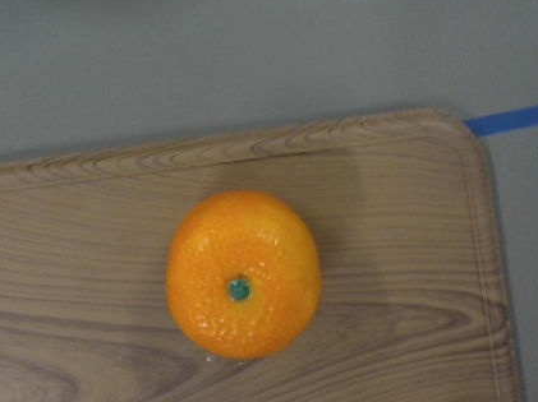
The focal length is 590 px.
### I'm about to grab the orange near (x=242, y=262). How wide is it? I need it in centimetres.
I'd say 6.5 centimetres.

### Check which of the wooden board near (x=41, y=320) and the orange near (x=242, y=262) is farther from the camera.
That's the wooden board.

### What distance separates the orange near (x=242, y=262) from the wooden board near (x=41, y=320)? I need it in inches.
The distance is about 4.6 inches.

